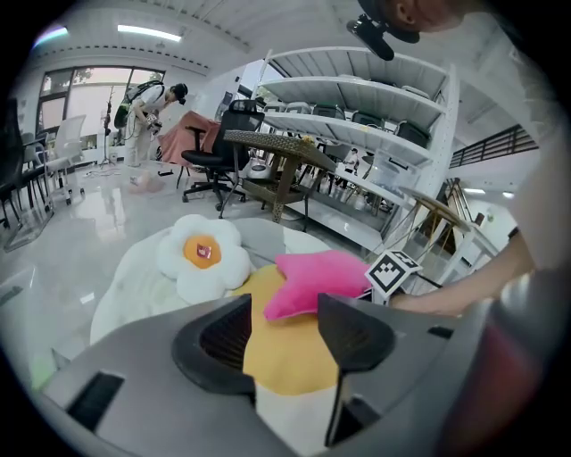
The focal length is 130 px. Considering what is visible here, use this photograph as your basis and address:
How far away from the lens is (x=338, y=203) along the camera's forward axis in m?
1.69

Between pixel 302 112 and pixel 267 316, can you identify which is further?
pixel 302 112

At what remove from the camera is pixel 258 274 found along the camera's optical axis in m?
0.47

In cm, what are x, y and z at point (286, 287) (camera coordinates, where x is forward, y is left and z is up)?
(34.0, -0.2, -15.2)

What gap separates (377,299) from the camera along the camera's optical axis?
19.9 centimetres

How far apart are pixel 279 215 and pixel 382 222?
1.39m

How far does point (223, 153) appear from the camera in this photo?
1.30 meters

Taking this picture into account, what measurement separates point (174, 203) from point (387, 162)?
1907 millimetres

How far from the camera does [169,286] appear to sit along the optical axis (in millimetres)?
291

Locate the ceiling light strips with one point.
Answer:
(147, 33)

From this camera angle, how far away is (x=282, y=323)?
0.31 meters

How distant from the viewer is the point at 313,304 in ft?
1.00

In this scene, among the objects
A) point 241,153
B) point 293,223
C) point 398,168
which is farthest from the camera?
point 293,223

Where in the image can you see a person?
(147, 103)

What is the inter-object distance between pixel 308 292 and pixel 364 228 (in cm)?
141.1

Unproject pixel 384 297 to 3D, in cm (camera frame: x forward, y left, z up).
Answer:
(18.8, -16.9, -11.6)

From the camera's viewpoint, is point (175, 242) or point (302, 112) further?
point (302, 112)

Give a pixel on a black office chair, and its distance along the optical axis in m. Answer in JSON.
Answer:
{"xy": [219, 151], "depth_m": 1.301}

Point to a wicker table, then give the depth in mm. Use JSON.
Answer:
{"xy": [285, 178], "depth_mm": 674}

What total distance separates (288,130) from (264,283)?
2.05 m

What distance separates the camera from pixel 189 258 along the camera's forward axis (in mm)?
355
